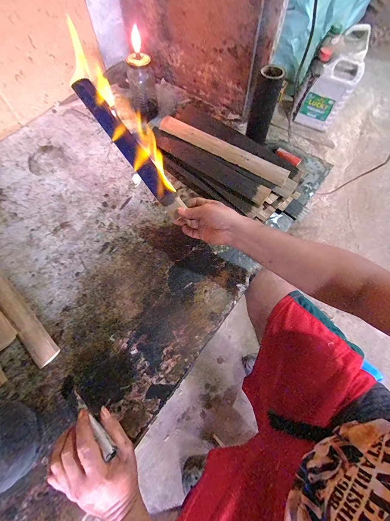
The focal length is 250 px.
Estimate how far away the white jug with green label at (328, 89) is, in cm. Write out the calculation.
Endpoints: (351, 59), (306, 127)
Physical size ≈ 31.1 cm
Size in the image = √((351 − 306)² + (127 − 59)²) = 82 px
Distance = focal length × physical size / size in the image = 250 × 31.1 / 82 = 94.8 cm
